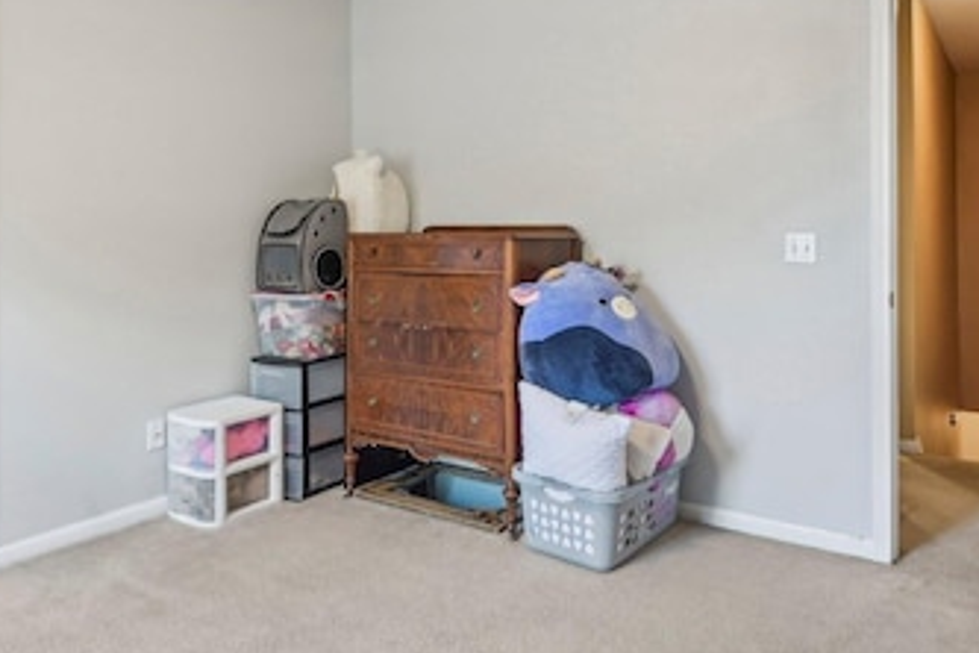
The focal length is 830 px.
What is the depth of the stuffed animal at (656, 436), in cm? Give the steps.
Edges: (656, 390), (656, 475)
Physical size ≈ 31.9 cm
Apparent size = 475 − 390 = 85 px
Distance from the camera = focal length × physical size ÷ apparent size = 830 × 31.9 ÷ 85 = 311.5 cm
